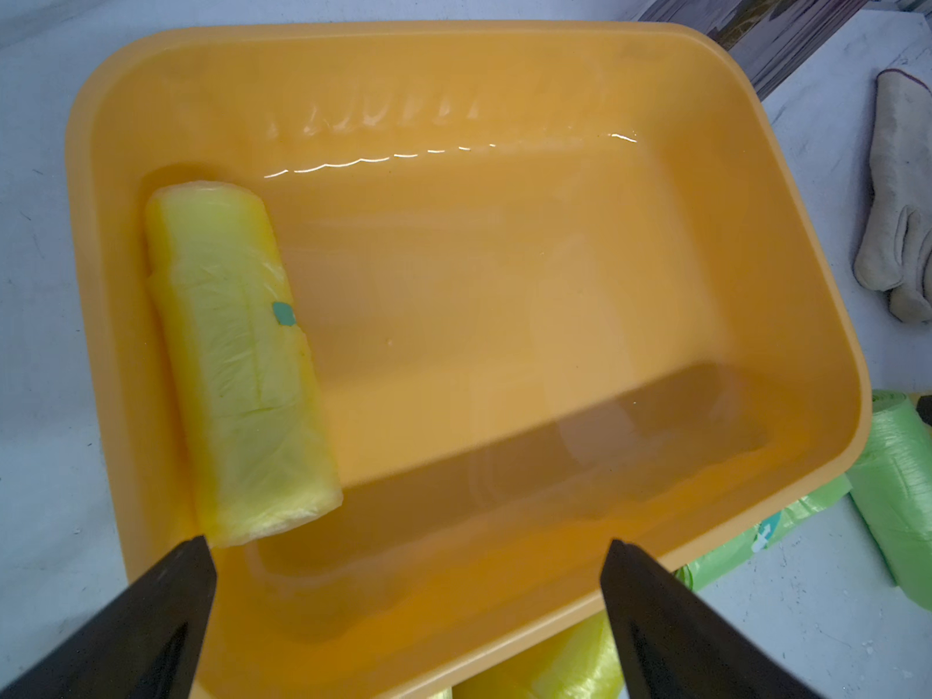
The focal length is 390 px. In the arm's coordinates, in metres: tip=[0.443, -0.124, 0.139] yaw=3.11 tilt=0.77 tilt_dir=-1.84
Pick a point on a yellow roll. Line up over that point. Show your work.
Yellow roll: pixel (262, 462)
Spot straight below the gripper: (375, 510)
Offset right in the picture ≈ -0.049 m
Offset up in the picture ≈ 0.022 m
Picture right, in the arm's axes = (cos(yaw), sin(yaw)) = (cos(3.11), sin(3.11)) = (-1.000, 0.032)
Picture up, in the arm's axes = (-sin(yaw), cos(yaw)) = (-0.032, -1.000)
Move = offset right × picture right + offset up × picture up = -0.049 × (-1.000, 0.032) + 0.022 × (-0.032, -1.000) = (0.048, -0.024) m
New position = tip + move = (0.443, -0.124) + (0.048, -0.024) = (0.491, -0.148) m
Length of the move = √(0.048² + (-0.024)²) = 0.054 m
Lined up before the move (within 0.02 m)? 0.054 ≥ 0.02, so no
